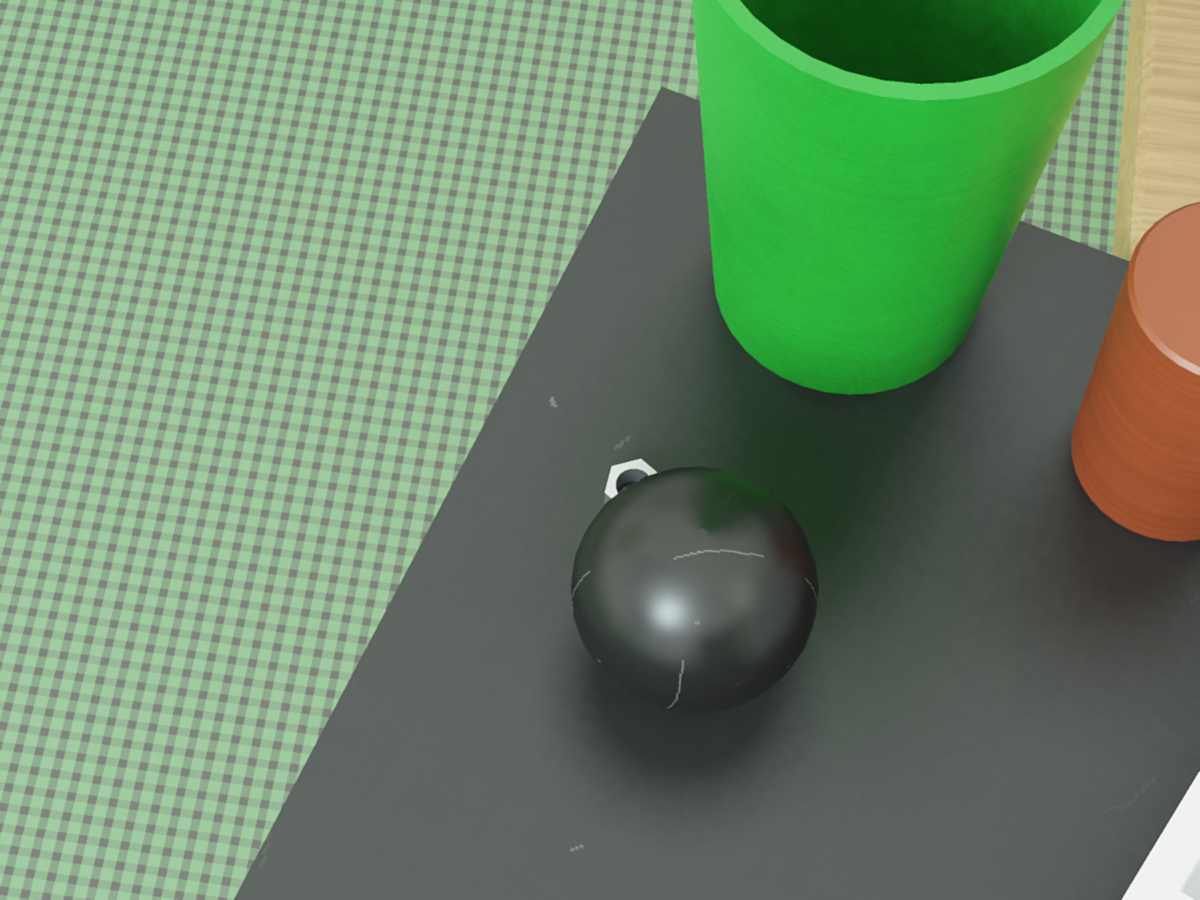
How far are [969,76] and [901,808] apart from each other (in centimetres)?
13.4

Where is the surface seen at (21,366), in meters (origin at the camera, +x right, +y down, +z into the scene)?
(-0.245, -0.035, 1.247)

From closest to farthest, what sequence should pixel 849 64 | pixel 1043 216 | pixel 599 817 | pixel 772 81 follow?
1. pixel 772 81
2. pixel 599 817
3. pixel 849 64
4. pixel 1043 216

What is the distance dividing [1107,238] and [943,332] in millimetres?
770

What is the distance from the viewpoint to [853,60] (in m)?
0.55

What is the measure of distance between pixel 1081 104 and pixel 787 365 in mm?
806

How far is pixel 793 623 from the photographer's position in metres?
0.50

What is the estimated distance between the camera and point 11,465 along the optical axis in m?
1.22

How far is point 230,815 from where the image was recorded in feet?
3.78

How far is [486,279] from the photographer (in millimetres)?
1272

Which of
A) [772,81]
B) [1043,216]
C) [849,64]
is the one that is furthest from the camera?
[1043,216]

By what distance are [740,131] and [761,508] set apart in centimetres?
6.4

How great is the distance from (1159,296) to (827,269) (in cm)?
5.7

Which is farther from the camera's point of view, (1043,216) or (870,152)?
(1043,216)

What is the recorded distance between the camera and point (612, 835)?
51.1cm

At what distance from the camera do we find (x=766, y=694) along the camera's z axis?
0.52 meters

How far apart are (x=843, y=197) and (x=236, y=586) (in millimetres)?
748

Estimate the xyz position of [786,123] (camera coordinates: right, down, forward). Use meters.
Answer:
(0.030, -0.052, 0.470)

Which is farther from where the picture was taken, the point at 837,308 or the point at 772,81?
the point at 837,308

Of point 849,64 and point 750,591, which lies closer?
point 750,591

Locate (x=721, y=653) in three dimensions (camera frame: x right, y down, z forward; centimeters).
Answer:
(2.0, 3.4, 49.1)

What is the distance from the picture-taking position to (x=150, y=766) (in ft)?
3.81

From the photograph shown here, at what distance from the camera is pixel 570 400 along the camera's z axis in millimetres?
552
